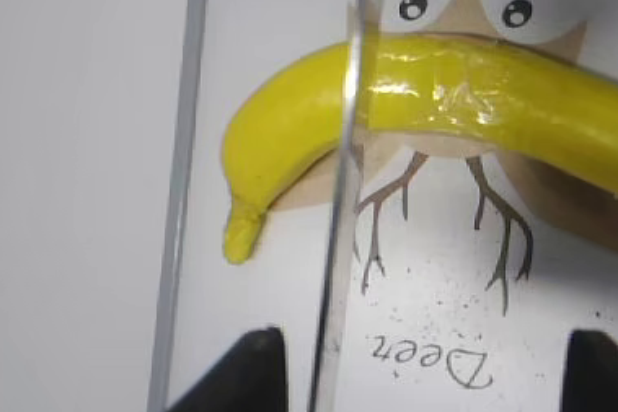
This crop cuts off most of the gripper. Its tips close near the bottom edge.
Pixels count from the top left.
Should the TCP slide left or right to align with the banana?
A. right
B. left
Answer: A
